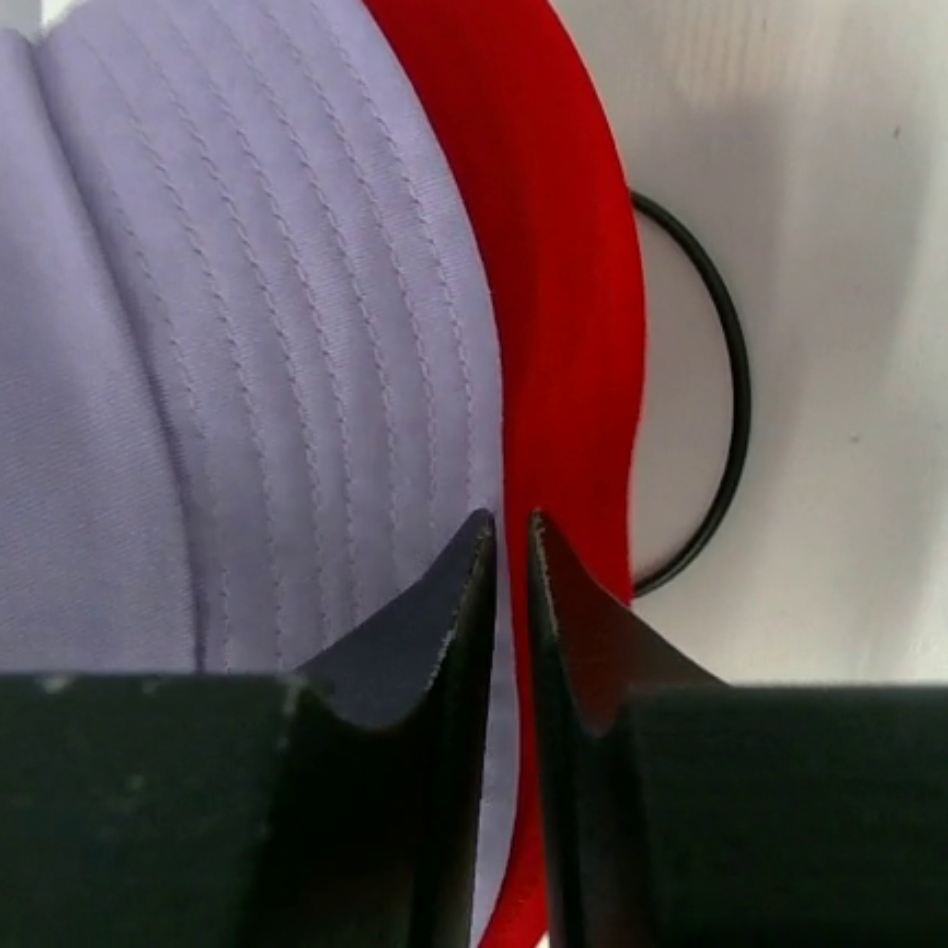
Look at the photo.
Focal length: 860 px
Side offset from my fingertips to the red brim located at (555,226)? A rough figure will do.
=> Right: 8mm.
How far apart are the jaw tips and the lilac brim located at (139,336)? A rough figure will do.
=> 68mm.
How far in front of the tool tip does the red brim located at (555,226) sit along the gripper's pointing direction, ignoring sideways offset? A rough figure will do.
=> 48mm.
